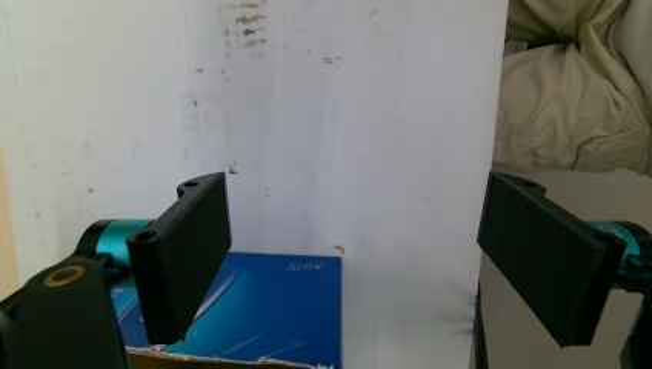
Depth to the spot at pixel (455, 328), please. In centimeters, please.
36 centimeters
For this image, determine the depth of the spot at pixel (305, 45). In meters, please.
0.32 meters
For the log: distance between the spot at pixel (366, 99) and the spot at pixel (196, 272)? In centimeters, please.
27 centimeters
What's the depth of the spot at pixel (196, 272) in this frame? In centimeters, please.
8 centimeters
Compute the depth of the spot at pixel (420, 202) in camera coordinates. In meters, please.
0.34 meters
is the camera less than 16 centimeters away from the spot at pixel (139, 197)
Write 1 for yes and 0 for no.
0
